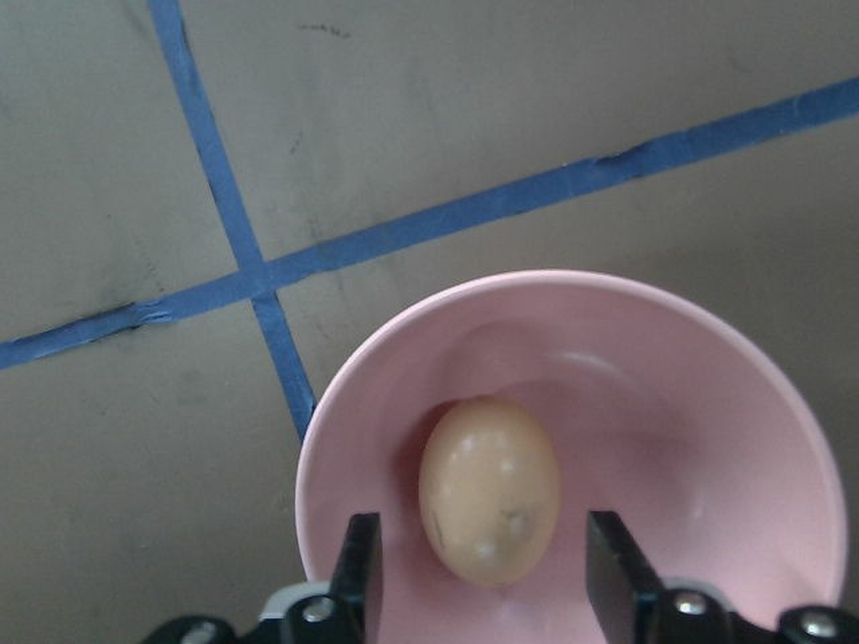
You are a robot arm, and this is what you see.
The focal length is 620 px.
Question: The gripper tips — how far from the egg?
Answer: 2.3 centimetres, roughly.

